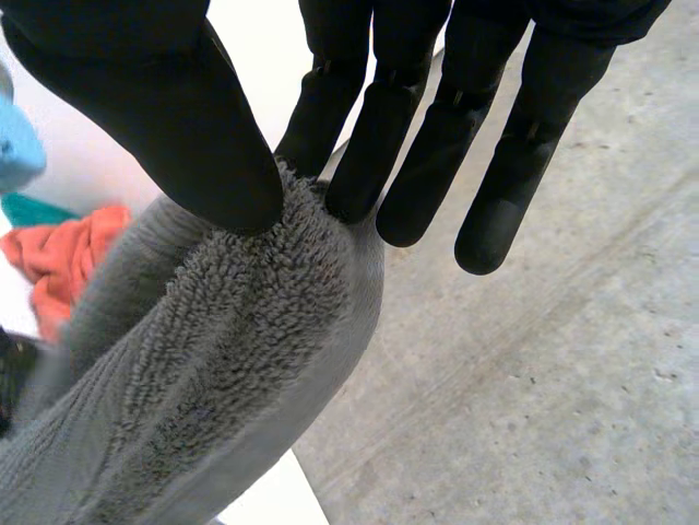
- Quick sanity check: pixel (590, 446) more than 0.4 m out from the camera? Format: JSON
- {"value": true}
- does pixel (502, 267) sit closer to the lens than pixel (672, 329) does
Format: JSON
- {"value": false}
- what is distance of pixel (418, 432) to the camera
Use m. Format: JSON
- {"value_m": 0.735}
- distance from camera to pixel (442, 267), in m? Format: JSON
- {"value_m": 0.821}
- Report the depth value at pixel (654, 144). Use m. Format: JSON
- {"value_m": 0.725}
